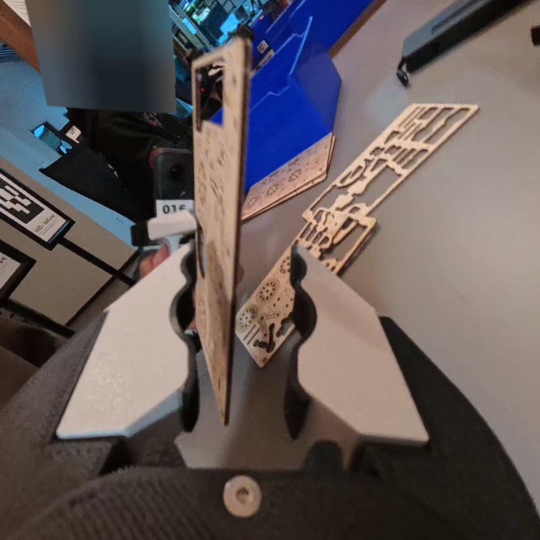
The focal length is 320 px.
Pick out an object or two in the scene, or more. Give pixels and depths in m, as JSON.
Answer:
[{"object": "blue bin", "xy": [293, 106], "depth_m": 0.434}]

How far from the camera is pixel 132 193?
3.903ft

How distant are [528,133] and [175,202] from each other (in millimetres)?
293

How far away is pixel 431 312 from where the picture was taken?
212 millimetres

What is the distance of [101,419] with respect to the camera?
6.2 cm

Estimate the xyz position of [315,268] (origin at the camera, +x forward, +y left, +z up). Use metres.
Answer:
(0.116, -0.015, 0.001)

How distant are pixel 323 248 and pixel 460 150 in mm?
136

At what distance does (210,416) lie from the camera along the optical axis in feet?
0.963

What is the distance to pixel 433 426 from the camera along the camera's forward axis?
66 mm

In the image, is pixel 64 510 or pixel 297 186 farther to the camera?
pixel 297 186

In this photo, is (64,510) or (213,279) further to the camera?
(213,279)

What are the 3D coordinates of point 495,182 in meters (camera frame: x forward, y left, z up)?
(0.238, -0.154, 0.060)

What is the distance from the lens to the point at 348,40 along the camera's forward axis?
0.678m

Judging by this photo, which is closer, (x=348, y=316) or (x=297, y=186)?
(x=348, y=316)

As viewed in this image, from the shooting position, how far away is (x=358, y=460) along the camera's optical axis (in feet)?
0.218

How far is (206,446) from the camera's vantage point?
0.900ft

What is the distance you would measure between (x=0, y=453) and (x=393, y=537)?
6.7 cm
